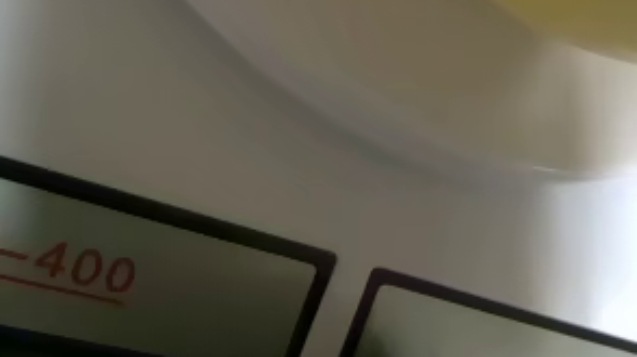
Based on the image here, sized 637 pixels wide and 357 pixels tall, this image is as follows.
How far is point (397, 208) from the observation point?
0.091 meters

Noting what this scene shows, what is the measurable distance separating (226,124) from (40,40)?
0.068ft

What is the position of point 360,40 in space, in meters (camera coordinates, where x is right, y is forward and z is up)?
(0.005, 0.082, 0.016)

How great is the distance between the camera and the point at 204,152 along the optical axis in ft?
0.267

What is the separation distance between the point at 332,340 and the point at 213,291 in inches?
0.68

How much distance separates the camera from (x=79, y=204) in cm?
7.7

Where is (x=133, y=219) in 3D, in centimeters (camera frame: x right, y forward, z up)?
(-2.0, 7.9, -0.4)

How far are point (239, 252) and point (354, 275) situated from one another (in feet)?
0.051

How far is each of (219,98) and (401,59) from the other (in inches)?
0.86

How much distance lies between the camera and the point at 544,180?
98 millimetres

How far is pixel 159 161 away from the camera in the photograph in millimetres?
80

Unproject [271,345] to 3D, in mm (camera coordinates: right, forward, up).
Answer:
(-5, 88, -20)

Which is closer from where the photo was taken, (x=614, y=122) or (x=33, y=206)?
(x=33, y=206)

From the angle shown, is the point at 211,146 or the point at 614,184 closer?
the point at 211,146

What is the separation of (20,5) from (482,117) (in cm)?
5.4

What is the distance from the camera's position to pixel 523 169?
94mm

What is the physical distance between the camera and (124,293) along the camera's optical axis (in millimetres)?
80

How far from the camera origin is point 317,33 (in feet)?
0.266

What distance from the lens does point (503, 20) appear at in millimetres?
84
